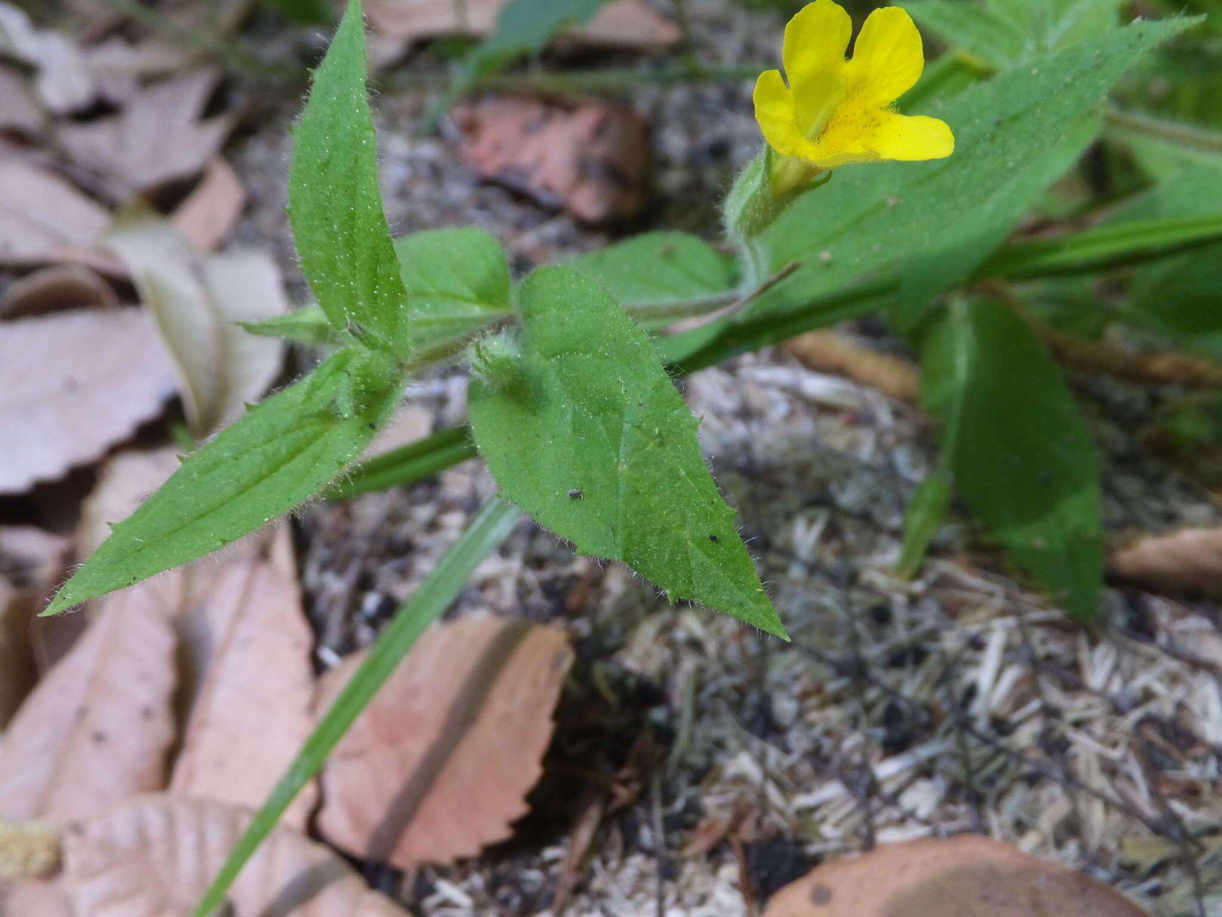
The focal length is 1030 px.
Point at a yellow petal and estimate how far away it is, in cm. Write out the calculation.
Location: (882, 138)
Edge pixels: (815, 144), (953, 135)
Size in the image = √((953 - 815)² + (144 - 135)²) = 138 px
Physical size ≈ 1.1 cm
Depth = focal length × physical size / size in the image = 1030 × 1.1 / 138 = 8.2 cm
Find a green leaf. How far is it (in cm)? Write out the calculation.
Location: (957, 185)
Edge pixels: (748, 313), (1188, 19)
Size in the image = √((1188 - 748)² + (313 - 19)²) = 529 px
Physical size ≈ 4.9 cm
Depth = focal length × physical size / size in the image = 1030 × 4.9 / 529 = 9.5 cm
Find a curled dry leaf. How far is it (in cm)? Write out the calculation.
Location: (224, 646)
Edge pixels: (150, 451), (293, 822)
Size in the image = √((293 - 150)² + (822 - 451)²) = 398 px
Physical size ≈ 4.6 cm
Depth = focal length × physical size / size in the image = 1030 × 4.6 / 398 = 11.9 cm
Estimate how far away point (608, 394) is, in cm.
8.0
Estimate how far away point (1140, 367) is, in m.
0.129
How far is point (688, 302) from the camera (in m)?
0.111
